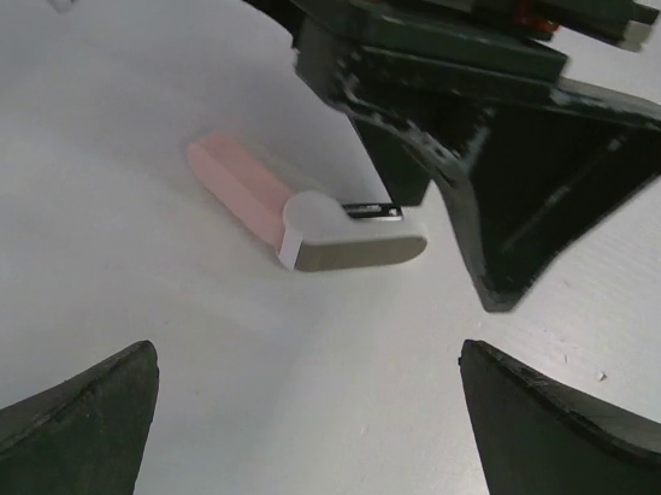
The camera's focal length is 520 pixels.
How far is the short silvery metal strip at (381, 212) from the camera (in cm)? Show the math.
Real span ~ 2.6 cm
Edges: (346, 212), (402, 212)
Span in pixels = 402 - 346 = 56 px
Depth = focal length * real span / span in pixels = 520 * 2.6 / 56 = 24.1 cm
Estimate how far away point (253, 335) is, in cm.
22.8
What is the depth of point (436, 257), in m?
0.25
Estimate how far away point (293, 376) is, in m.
0.23
